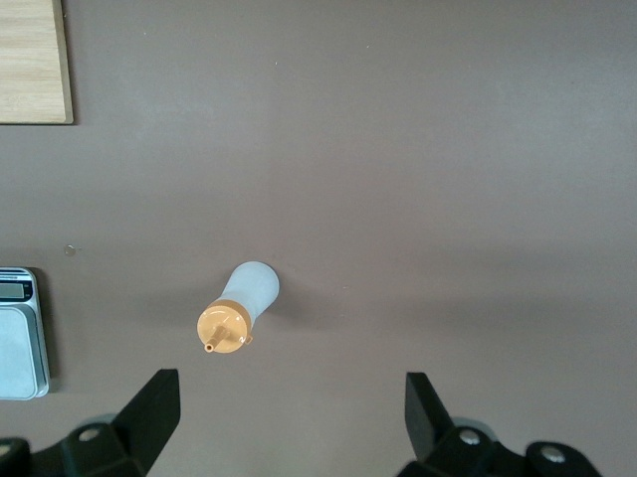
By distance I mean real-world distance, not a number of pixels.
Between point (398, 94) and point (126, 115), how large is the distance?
14.24 inches

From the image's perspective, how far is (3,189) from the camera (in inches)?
21.36

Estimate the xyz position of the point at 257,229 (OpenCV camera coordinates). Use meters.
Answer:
(-0.088, -0.015, 0.535)

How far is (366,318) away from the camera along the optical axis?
0.552 metres

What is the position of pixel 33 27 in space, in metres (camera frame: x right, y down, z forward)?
(-0.369, -0.274, 0.491)

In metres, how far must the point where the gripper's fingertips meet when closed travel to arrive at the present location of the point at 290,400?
0.461

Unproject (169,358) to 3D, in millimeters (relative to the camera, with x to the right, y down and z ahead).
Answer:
(-229, 179, 581)

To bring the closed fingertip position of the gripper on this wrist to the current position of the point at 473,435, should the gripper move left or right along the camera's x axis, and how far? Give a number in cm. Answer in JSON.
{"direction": "right", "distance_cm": 5.2}

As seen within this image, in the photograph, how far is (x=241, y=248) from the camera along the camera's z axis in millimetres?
542

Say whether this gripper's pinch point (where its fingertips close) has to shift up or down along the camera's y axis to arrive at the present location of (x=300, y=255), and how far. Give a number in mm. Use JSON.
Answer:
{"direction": "up", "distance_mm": 38}

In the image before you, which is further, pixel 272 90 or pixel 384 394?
pixel 384 394

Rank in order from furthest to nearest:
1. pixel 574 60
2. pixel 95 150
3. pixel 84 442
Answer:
pixel 95 150 > pixel 574 60 > pixel 84 442

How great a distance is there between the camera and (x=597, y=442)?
573mm

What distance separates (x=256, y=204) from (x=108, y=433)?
437 millimetres

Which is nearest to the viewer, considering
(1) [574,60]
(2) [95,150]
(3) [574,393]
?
(1) [574,60]

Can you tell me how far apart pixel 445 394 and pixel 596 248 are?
29.3 cm

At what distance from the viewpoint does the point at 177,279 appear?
1.825 feet

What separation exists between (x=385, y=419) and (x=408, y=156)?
15.43 inches

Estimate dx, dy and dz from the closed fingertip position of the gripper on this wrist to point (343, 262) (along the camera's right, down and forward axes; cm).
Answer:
(4.3, -2.8, 37.5)

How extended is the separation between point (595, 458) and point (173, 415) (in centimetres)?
69.2

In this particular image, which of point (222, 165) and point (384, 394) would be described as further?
point (384, 394)

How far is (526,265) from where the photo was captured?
1.728ft

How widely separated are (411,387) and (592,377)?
0.569 meters

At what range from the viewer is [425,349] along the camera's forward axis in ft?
1.828

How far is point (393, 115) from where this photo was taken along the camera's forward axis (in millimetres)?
497

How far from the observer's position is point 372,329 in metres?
0.555

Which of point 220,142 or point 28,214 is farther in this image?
point 28,214
